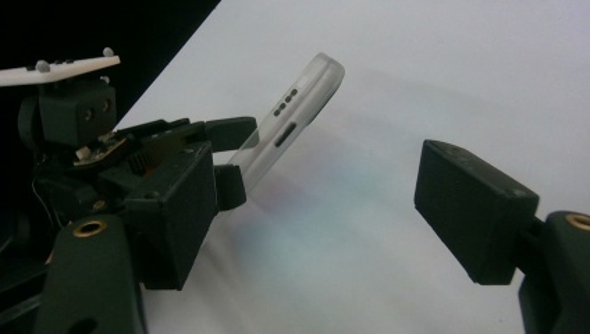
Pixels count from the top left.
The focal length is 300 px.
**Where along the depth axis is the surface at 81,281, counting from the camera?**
2.1 in

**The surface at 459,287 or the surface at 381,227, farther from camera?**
the surface at 381,227

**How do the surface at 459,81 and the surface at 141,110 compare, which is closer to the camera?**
the surface at 459,81

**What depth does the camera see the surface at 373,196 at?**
9.0 in

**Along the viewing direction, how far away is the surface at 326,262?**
8.8 in

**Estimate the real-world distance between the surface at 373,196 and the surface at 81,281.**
7.9 in

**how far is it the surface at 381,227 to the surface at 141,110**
16.5 in

